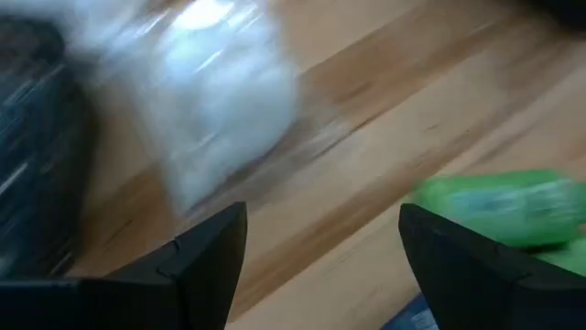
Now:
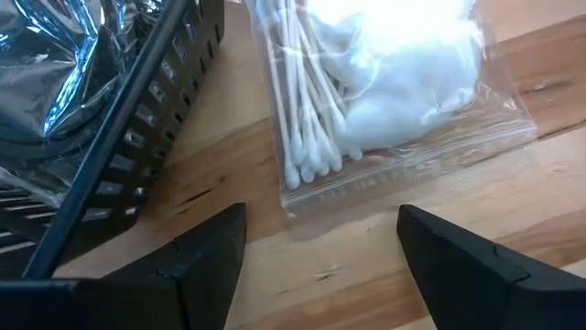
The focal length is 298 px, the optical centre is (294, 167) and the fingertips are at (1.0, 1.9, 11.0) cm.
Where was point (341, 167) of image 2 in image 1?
[213, 191]
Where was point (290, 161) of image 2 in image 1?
[178, 194]
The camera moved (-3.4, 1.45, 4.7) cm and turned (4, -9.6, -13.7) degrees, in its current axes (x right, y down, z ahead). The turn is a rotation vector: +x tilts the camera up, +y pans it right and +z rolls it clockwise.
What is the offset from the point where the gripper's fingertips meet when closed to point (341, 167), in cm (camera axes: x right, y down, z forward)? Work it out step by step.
Same point in image 1: (213, 191)
Lens distortion: small
Corrected for the turn = (213, 191) rotated by (-4, 9.6, 13.7) degrees = (258, 197)
Parallax in x = 258 - 341 = -83 px
Pixels from centre = 258 - 294 = -36 px
Depth = (focal length * move right - pixels from centre * move ahead) / parallax = (298 * (-3.4) - (-36) * 4.7) / (-83) = (-1013.2 - (-169.2)) / (-83) = -844 / (-83) = 10.2 cm
Right of the camera = (x - centre x) * depth / focal length = (341 - 294) * 10.2 / 298 = 1.6 cm
Down from the camera = (y - centre y) * depth / focal length = (167 - 167) * 10.2 / 298 = 0.0 cm
From the fingertips = (right, down, depth) - fingertips = (1.6, 0.0, 10.2) - (1.0, 1.9, 11.0) = (0.6, -1.9, -0.8) cm
Between the fingers? no
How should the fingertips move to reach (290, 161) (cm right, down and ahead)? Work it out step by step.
Same point in image 1: (178, 194)
Lens distortion: small
Corrected for the turn = (178, 194) rotated by (-4, 9.6, 13.7) degrees = (226, 192)
Parallax in x = 226 - 290 = -64 px
Pixels from centre = 226 - 294 = -68 px
Depth = (focal length * move right - pixels from centre * move ahead) / parallax = (298 * (-3.4) - (-68) * 4.7) / (-64) = (-1013.2 - (-319.6)) / (-64) = -693.6 / (-64) = 10.8 cm
Right of the camera = (x - centre x) * depth / focal length = (290 - 294) * 10.8 / 298 = -0.1 cm
Down from the camera = (y - centre y) * depth / focal length = (161 - 167) * 10.8 / 298 = -0.2 cm
From the fingertips = (right, down, depth) - fingertips = (-0.1, -0.2, 10.8) - (1.0, 1.9, 11.0) = (-1.1, -2.1, -0.2) cm
Between the fingers? no
